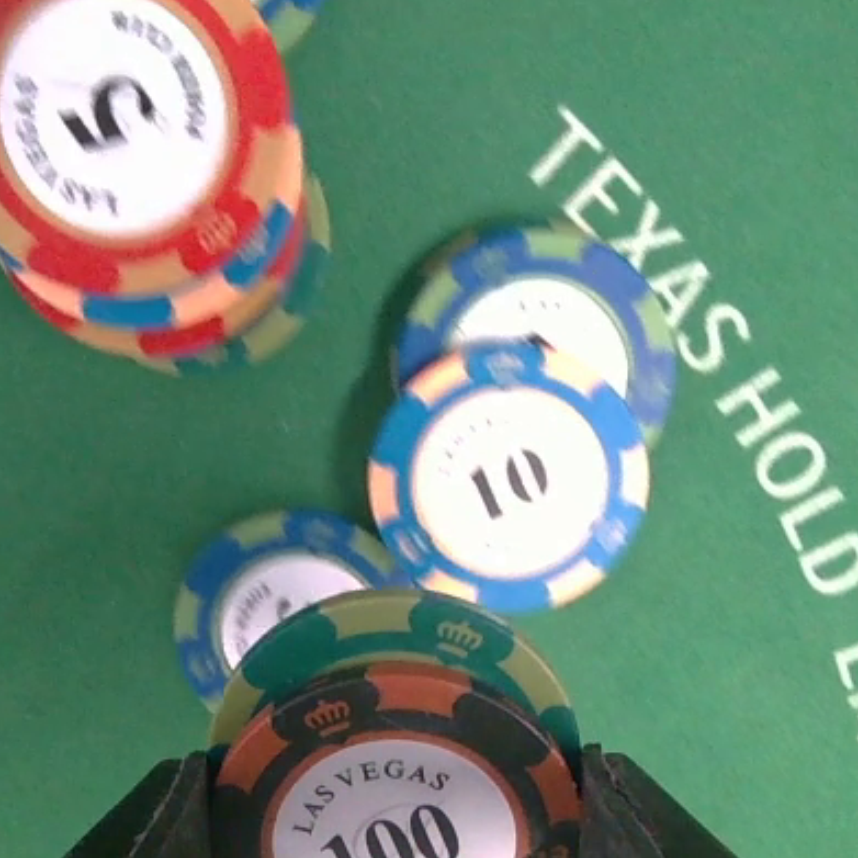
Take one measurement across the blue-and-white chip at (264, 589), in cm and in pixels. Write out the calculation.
True size: about 3.5 cm
Endpoints: (179, 647), (358, 527)
Size in pixels = sqrt((358 - 179)^2 + (647 - 527)^2) = 216 px
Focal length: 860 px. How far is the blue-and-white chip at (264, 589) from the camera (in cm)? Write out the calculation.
Depth = focal length * true size / size in pixels = 860 * 3.5 / 216 = 13.9 cm
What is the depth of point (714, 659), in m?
0.14
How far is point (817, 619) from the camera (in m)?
0.14
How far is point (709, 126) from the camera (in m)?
0.12
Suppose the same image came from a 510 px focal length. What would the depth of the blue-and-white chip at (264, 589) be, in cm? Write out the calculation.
Depth = focal length * true size / size in pixels = 510 * 3.5 / 216 = 8.3 cm
